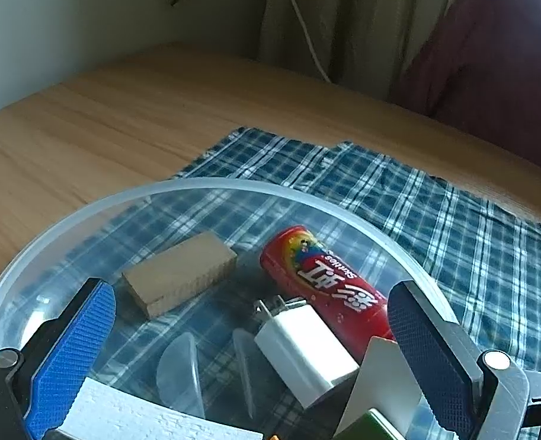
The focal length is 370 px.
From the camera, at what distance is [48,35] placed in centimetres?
35.1

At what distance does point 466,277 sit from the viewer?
0.23 meters

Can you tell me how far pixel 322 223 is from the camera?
209 millimetres

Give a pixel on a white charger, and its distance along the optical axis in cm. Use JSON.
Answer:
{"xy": [301, 350], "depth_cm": 14.7}

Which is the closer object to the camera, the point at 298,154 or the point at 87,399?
the point at 87,399

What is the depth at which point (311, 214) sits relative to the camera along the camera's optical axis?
0.21 meters

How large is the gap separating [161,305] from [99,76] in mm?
371

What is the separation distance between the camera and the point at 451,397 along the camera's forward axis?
70mm

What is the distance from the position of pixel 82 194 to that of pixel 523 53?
1.885ft

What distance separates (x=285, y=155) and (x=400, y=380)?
0.23 metres

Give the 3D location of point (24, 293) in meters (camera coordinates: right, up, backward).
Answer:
(-0.117, -0.039, -0.144)

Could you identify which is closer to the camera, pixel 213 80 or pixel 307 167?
pixel 307 167

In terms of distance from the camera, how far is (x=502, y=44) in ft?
1.34

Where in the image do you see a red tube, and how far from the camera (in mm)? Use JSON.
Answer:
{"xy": [325, 283], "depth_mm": 176}

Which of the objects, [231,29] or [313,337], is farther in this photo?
[231,29]

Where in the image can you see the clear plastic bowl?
[23,264]

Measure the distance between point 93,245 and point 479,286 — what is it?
0.840 feet

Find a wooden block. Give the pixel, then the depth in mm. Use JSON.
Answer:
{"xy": [178, 264], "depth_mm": 189}

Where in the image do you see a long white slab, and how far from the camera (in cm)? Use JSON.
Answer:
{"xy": [160, 437], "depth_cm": 11.9}

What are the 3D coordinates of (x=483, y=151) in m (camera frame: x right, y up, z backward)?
(0.267, 0.077, -0.393)

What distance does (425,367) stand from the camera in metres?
0.08

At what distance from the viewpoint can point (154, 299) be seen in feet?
0.56
